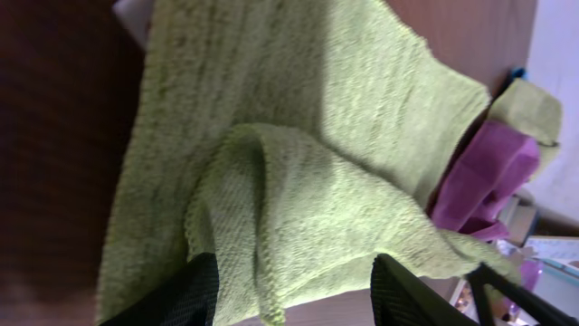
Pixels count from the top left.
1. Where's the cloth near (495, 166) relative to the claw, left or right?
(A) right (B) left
A
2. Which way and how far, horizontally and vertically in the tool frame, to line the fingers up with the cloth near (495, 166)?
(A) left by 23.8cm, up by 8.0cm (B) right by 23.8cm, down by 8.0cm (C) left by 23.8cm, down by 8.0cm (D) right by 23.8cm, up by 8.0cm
B
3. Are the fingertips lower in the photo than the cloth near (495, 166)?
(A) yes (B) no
A
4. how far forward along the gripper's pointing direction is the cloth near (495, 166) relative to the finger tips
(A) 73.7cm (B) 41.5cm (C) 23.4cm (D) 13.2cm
C
